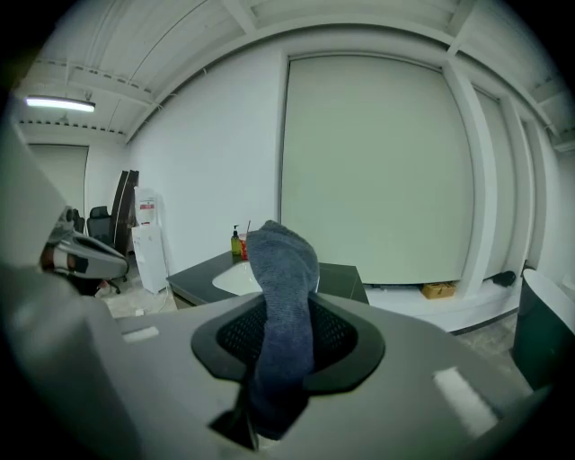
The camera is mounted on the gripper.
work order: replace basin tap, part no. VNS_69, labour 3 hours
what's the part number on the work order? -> the part number is VNS_69.
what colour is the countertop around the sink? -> the countertop is a dark grey, close to black.
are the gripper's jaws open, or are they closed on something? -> they're closed on a piece of fabric.
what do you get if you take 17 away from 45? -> 28
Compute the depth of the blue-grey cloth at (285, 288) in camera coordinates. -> 9.1 centimetres
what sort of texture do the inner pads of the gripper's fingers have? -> a fine mesh of small dots or holes
